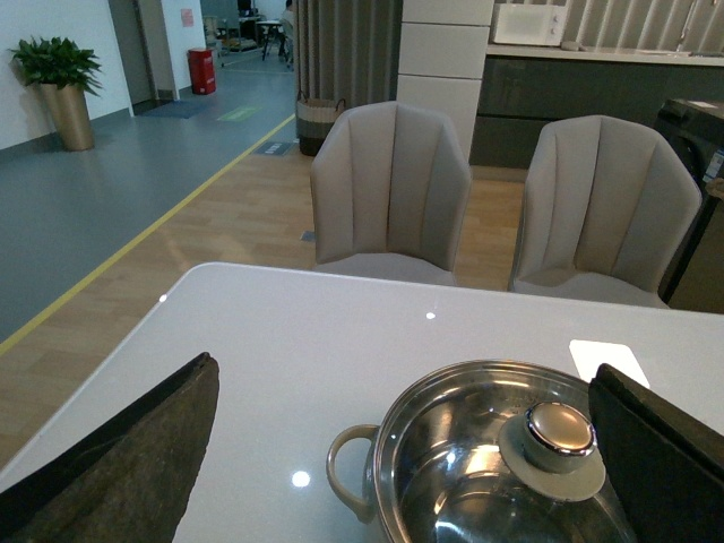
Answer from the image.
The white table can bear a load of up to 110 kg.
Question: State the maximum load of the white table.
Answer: 110 kg

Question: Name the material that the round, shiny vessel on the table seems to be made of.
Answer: metal

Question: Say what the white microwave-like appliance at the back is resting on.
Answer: the countertop

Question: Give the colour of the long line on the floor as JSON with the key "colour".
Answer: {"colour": "yellow"}

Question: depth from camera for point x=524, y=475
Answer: 0.9 ft

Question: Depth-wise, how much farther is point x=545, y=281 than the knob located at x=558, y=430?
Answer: 3.6 ft

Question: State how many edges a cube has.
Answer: 12

